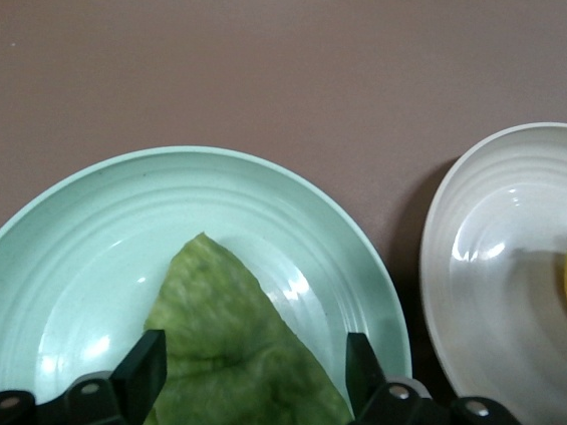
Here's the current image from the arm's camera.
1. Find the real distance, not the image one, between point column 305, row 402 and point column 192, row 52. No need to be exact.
I get 20cm.
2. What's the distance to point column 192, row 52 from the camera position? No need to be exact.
24cm, roughly.
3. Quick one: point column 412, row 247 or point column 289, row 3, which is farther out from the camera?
The more distant is point column 289, row 3.
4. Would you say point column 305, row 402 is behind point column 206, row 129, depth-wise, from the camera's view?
no
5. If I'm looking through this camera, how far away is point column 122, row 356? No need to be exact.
18cm.
